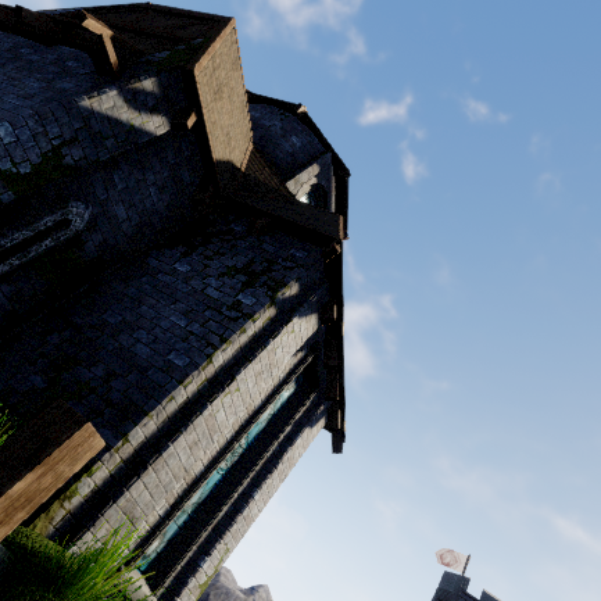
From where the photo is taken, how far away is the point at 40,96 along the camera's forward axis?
22.5ft

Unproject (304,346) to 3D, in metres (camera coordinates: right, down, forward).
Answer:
(0.13, 0.95, 9.65)

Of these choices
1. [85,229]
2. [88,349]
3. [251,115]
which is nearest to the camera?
[88,349]

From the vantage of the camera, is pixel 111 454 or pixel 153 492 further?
pixel 153 492

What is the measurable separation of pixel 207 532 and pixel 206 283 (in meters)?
4.92

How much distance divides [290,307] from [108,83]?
470cm

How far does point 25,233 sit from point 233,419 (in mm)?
4321

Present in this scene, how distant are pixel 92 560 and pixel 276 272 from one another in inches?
193

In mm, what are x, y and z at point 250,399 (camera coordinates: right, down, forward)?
(-837, 1705, 8173)

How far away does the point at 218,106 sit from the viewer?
30.1 feet

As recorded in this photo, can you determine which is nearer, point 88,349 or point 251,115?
point 88,349

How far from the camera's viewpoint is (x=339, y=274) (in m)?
8.47

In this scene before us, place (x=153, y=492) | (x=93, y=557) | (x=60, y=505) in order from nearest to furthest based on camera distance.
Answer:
(x=93, y=557)
(x=60, y=505)
(x=153, y=492)

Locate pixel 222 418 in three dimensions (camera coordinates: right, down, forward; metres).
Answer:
(-1.23, 1.90, 7.67)

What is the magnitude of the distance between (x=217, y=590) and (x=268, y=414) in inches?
171

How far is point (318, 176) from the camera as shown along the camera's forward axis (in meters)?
14.4

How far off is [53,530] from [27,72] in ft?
23.1

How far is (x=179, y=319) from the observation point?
25.1 ft

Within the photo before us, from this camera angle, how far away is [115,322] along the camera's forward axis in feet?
25.4

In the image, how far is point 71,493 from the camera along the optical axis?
592 centimetres

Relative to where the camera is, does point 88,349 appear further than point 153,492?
Yes

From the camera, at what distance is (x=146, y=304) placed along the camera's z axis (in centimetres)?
798

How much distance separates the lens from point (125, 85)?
7.18 meters
